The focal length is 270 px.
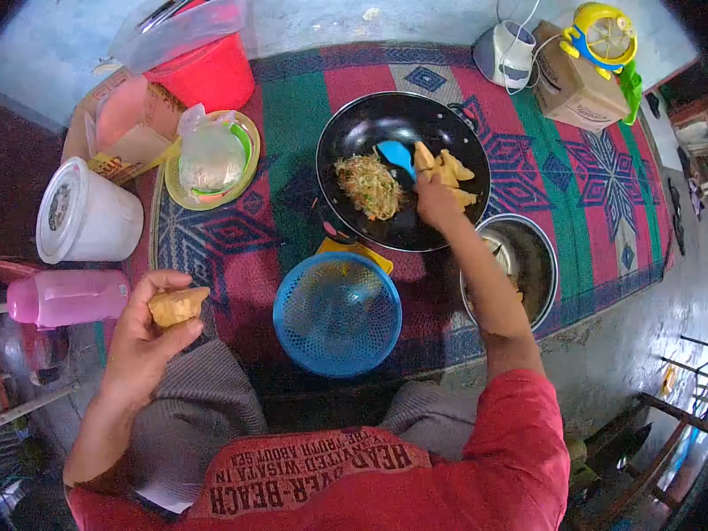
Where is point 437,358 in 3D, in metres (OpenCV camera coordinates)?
(0.192, 0.209, 0.573)

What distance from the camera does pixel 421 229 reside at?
58.0cm

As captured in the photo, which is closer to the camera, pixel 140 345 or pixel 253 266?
pixel 140 345

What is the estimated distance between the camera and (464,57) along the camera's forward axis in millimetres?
605

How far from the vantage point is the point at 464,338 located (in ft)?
1.892

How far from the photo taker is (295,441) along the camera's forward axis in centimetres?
23.8

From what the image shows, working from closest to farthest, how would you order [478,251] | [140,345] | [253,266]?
[140,345] < [478,251] < [253,266]

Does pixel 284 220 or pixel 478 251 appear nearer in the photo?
pixel 478 251

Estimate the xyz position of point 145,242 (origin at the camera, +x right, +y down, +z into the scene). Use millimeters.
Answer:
(-533, -63, 543)

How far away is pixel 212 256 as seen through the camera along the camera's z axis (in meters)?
0.559

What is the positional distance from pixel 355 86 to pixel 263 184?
0.350m

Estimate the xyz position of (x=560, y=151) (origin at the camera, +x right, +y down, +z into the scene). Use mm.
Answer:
(639, -357, 601)

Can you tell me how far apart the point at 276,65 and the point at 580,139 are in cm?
98.3

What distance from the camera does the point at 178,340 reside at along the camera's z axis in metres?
0.167

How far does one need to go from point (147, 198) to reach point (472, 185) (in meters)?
0.794

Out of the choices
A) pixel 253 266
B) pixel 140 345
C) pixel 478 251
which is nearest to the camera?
pixel 140 345

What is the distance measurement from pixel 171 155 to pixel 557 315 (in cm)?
107.1

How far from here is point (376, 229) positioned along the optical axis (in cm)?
58.4

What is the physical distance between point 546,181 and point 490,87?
31.8 centimetres

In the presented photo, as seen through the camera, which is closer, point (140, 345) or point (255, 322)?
point (140, 345)

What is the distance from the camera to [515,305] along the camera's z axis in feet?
1.002

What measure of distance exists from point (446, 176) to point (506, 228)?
18.2 cm

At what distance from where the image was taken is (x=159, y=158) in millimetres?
544
